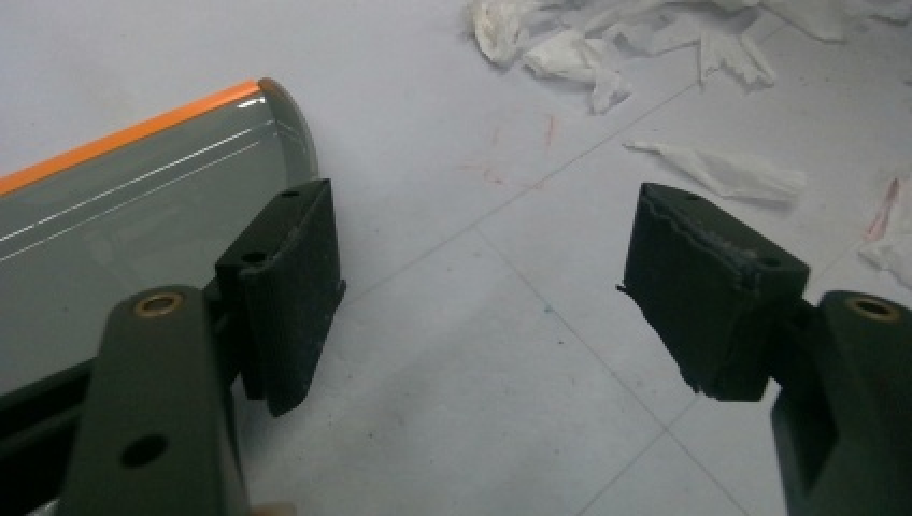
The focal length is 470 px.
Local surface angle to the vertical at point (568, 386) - 90 degrees
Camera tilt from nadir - 30 degrees
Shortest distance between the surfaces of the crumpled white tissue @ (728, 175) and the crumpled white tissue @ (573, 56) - 2.4 cm
